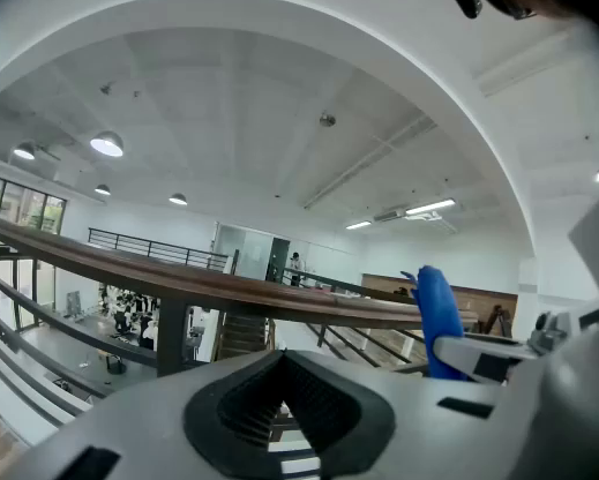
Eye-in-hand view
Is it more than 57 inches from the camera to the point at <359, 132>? Yes.
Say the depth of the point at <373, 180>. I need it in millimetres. 4020
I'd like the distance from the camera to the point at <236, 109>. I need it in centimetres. 279.8
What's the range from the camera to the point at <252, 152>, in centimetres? 414.2
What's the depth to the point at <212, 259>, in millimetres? 5806
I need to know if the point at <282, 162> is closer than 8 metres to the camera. Yes.
